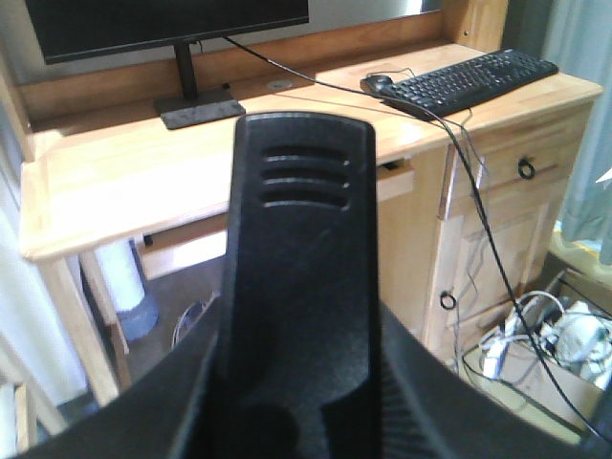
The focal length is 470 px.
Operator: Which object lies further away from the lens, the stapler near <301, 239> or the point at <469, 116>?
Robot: The point at <469, 116>
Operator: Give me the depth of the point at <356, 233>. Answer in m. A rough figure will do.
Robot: 0.10 m
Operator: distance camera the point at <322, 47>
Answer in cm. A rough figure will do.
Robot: 130 cm
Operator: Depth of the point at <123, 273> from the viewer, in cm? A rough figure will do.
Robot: 142 cm
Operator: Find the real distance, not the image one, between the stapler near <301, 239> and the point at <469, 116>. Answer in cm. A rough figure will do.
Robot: 95 cm
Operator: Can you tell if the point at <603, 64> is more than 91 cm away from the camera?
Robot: Yes
